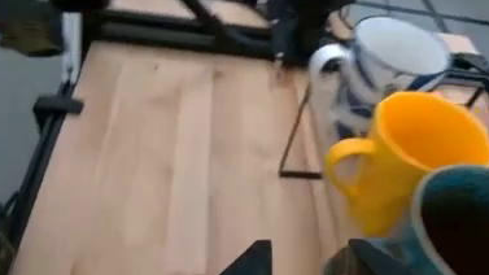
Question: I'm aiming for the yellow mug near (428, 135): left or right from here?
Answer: right

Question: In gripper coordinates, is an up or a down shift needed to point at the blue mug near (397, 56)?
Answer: up

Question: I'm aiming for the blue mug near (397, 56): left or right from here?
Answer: right

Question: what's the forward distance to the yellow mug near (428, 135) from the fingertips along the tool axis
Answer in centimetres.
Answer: 23 centimetres

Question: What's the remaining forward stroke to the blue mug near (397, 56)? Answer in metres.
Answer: 0.25 metres

